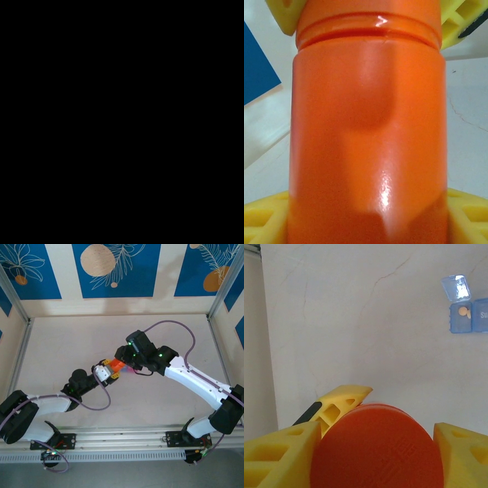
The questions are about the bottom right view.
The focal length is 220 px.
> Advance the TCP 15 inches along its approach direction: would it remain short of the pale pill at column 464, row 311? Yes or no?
No
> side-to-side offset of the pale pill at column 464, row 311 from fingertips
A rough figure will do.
Right by 11 centimeters
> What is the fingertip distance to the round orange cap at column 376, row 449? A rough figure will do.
1 centimeter
